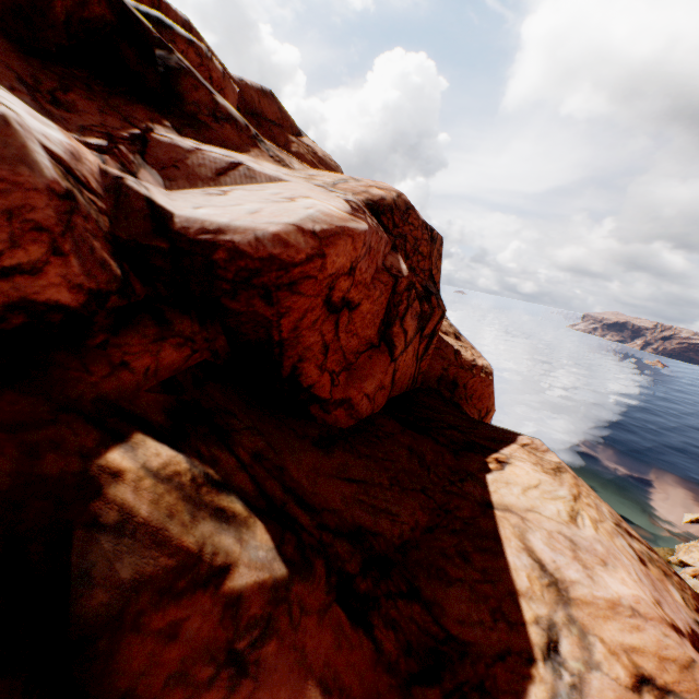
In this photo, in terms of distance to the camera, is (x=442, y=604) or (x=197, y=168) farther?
(x=197, y=168)

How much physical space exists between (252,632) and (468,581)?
431 cm

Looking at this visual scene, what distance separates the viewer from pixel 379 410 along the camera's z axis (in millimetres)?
11727

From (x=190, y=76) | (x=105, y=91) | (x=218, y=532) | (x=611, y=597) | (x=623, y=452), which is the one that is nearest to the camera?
(x=218, y=532)

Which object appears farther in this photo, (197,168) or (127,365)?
(197,168)

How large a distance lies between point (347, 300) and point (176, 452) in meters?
5.55

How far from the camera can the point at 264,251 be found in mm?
7156

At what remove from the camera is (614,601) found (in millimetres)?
6750

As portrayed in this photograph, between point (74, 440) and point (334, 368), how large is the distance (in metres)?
6.08

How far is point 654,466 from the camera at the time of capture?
49.3m

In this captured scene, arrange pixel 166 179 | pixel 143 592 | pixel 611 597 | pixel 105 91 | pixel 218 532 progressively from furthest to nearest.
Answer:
pixel 105 91, pixel 166 179, pixel 611 597, pixel 218 532, pixel 143 592

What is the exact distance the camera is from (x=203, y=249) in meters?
7.43

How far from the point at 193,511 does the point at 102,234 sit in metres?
5.31

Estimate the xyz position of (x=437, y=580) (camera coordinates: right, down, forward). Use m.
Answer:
(1.74, 4.56, 6.91)

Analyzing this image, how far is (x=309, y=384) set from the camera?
9141mm

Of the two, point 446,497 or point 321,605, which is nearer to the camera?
point 321,605

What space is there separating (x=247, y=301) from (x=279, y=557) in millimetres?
4970

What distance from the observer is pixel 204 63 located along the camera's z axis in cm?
1606

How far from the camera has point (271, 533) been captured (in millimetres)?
5645

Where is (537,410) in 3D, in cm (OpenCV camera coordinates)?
(3415, 1099, 6334)

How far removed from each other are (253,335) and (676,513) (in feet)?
173

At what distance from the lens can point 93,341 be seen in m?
5.87

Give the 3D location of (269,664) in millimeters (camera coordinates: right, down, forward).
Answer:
(-1104, 4332, 4805)
